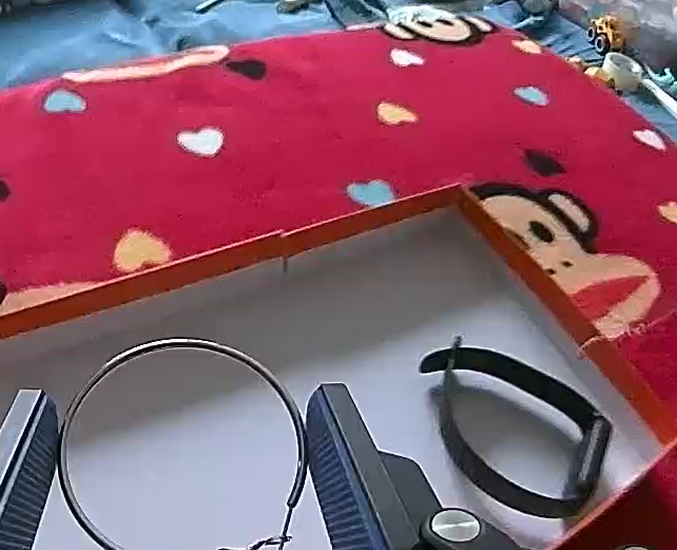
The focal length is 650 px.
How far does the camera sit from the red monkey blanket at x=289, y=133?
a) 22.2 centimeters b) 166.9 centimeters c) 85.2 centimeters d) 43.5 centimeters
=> d)
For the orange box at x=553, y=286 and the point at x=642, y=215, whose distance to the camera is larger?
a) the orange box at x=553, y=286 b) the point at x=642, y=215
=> b)
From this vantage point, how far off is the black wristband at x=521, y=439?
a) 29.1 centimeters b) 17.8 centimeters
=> a)
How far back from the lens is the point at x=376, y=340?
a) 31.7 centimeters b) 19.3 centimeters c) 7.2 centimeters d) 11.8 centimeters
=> a)
